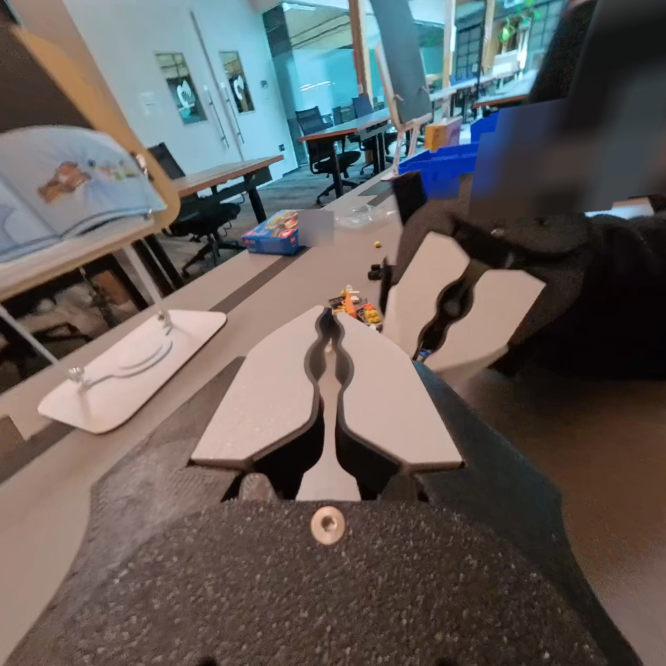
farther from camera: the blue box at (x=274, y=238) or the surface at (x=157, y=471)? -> That would be the blue box at (x=274, y=238).
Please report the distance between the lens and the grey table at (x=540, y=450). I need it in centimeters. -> 21.2 cm or so.
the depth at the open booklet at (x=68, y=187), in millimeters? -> Estimated at 295 mm.
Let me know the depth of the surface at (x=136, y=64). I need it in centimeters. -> Roughly 363.2 cm from the viewpoint.
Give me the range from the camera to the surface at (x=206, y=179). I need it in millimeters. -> About 1717 mm.
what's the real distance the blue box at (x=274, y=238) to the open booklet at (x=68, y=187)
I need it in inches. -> Looks like 13.7 in.
